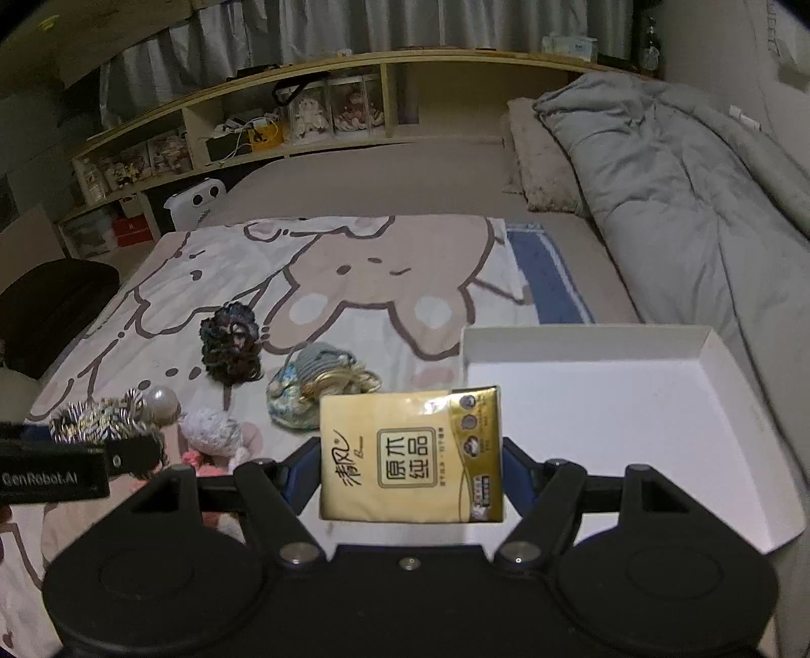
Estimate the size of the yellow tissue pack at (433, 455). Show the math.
Physical size: about 6.3 cm
Edges: (321, 458), (500, 454)
Size in pixels = sqrt((500 - 321)^2 + (458 - 454)^2) = 179 px
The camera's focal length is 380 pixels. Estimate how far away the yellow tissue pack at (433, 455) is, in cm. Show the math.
Distance from the camera = focal length * physical size / size in pixels = 380 * 6.3 / 179 = 13.4 cm
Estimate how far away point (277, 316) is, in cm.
48.6
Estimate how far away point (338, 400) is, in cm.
13.7
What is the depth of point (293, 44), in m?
1.00
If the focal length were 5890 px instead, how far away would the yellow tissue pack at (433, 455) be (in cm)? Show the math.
Distance from the camera = focal length * physical size / size in pixels = 5890 * 6.3 / 179 = 207.3 cm
